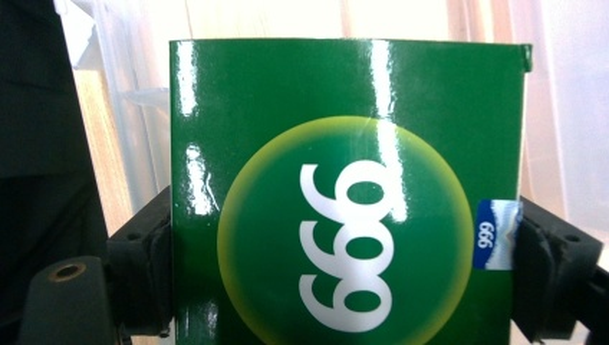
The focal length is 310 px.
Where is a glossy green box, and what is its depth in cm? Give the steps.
Position in the image: (345, 138)
Edges: (173, 191), (517, 191)
Size in the image = 517 − 173 = 344 px
Physical size ≈ 7.6 cm
Distance = focal length × physical size / size in the image = 310 × 7.6 / 344 = 6.8 cm
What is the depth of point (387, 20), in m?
0.197
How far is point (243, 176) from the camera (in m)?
0.066
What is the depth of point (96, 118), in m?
0.181
